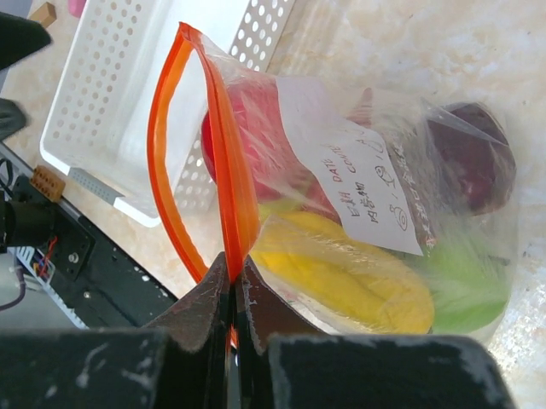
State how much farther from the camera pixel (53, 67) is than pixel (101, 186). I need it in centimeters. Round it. 17
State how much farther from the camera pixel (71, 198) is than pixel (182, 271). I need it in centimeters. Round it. 9
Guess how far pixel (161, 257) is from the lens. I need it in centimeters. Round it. 43
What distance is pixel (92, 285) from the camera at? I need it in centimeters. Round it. 47
